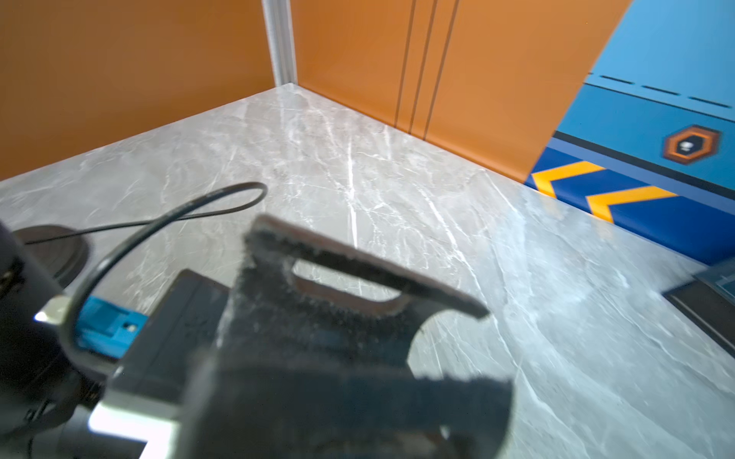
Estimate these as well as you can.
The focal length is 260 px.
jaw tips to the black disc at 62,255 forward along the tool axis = 6 inches
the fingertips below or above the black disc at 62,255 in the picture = below
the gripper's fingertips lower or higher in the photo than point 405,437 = higher
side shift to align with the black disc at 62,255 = left by 12 inches
